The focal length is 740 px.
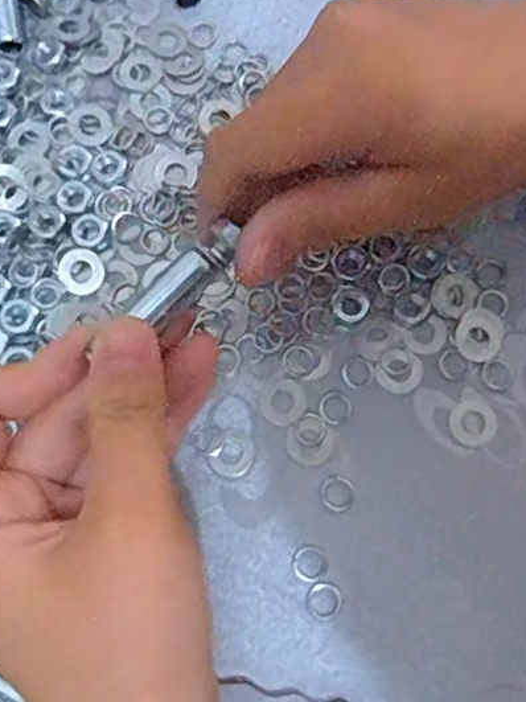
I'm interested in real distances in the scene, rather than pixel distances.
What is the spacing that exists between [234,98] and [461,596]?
0.200 metres

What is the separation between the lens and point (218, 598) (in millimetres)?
245

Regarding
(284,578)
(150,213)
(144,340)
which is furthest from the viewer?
(150,213)

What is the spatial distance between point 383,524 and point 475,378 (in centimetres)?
6.0

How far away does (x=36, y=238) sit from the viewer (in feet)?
0.892

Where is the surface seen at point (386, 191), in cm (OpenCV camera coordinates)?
(3.4, -4.4, 20.2)

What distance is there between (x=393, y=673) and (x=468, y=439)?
8.1 centimetres

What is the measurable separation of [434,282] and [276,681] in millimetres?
147

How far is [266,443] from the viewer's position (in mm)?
258

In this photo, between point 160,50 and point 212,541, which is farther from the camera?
point 160,50

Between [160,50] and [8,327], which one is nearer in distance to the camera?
[8,327]

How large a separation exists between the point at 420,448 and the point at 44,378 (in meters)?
0.131

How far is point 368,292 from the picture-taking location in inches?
10.62

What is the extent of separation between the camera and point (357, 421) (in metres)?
0.260

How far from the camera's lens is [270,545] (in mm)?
250

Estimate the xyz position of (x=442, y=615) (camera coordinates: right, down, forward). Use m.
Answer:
(0.059, 0.087, 0.244)

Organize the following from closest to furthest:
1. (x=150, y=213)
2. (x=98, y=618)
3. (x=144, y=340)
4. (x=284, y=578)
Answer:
(x=98, y=618) < (x=144, y=340) < (x=284, y=578) < (x=150, y=213)

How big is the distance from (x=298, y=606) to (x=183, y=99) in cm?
19.3

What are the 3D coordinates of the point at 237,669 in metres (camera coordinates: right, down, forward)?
(-0.008, 0.103, 0.240)

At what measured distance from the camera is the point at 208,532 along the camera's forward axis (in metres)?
0.251

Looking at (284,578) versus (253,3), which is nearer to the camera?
(284,578)

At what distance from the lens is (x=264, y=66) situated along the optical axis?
0.292m

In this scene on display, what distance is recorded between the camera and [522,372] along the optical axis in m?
0.263
